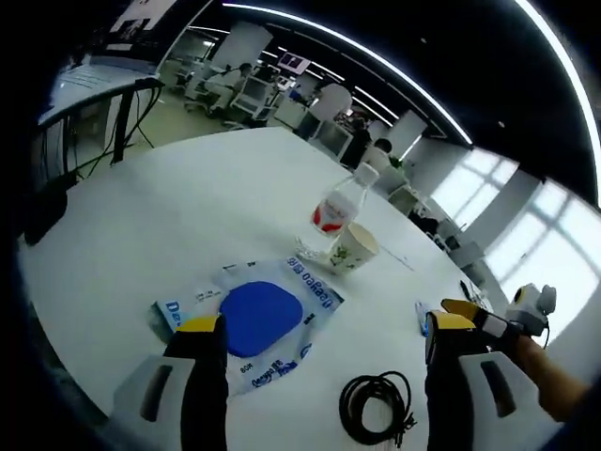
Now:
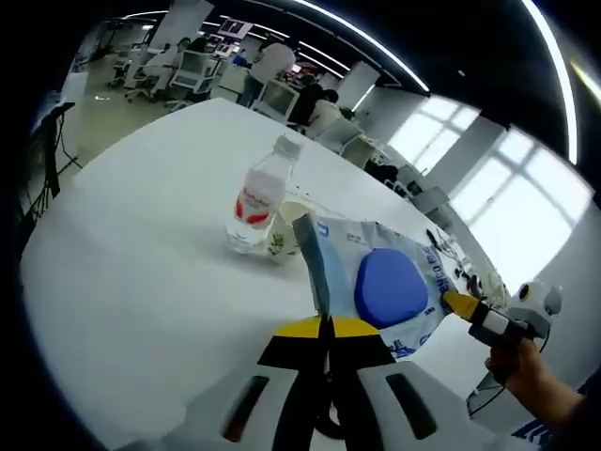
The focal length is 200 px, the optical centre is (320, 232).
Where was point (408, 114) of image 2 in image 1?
[452, 167]
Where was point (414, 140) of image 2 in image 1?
[456, 194]
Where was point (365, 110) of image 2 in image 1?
[411, 161]
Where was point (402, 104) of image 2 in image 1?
[446, 157]
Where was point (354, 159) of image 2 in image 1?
[400, 206]
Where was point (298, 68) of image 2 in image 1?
[350, 111]
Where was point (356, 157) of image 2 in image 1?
[401, 205]
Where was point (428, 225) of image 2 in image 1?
[462, 277]
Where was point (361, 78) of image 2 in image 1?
[408, 128]
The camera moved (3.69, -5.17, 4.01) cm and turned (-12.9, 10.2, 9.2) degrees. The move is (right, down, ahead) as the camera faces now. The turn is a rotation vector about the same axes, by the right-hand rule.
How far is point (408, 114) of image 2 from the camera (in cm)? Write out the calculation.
Match in image 1: (452, 167)
Lens distortion: too large to triangulate
Depth by eye ~ 373.0 cm
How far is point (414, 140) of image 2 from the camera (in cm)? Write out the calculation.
Match in image 1: (456, 194)
Lens distortion: too large to triangulate
Depth by eye ~ 339.8 cm
